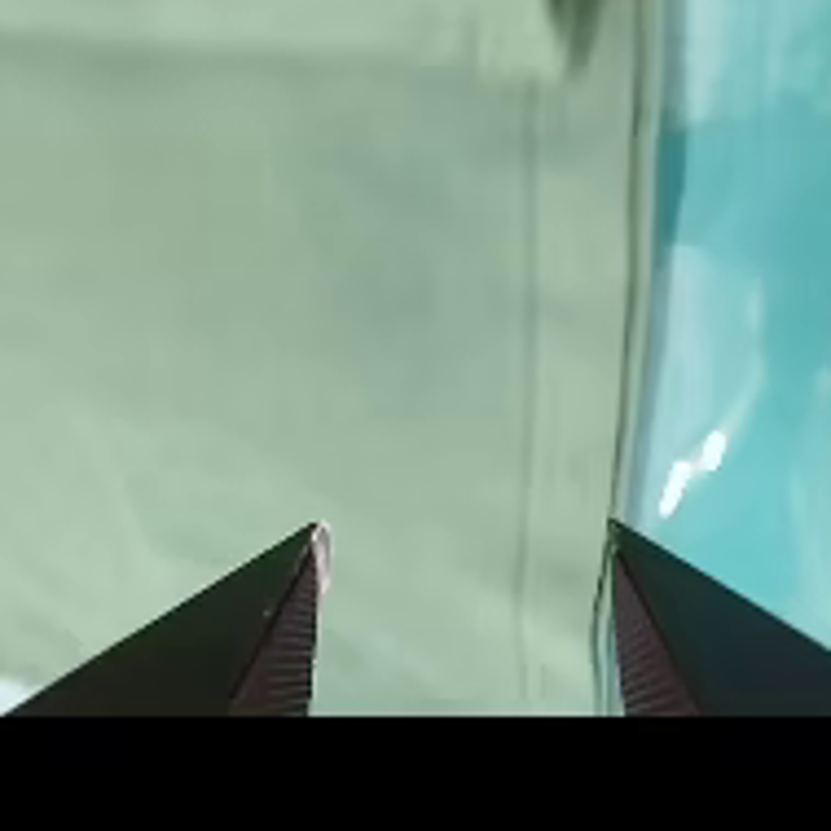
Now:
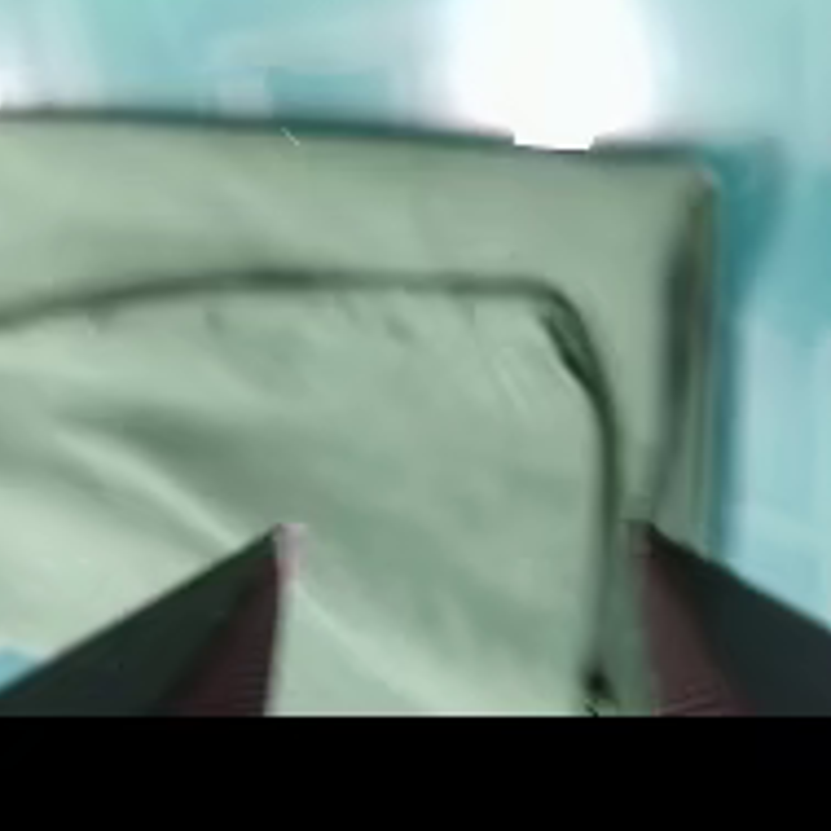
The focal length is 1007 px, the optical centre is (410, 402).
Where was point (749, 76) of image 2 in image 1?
out of view
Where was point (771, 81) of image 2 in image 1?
out of view
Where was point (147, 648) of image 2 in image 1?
on the gripper
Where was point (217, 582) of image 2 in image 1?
on the gripper
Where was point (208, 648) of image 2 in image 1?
on the gripper
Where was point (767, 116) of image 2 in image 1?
out of view
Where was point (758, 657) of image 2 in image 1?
on the gripper
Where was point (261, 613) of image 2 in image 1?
on the gripper
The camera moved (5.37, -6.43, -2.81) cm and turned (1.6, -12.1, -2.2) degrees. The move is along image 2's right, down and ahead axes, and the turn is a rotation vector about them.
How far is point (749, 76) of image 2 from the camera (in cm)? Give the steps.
In image 1: out of view, so can't triangulate
Depth by eye ≈ 21.8 cm
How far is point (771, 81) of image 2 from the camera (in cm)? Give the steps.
In image 1: out of view, so can't triangulate
Depth by eye ≈ 21.6 cm
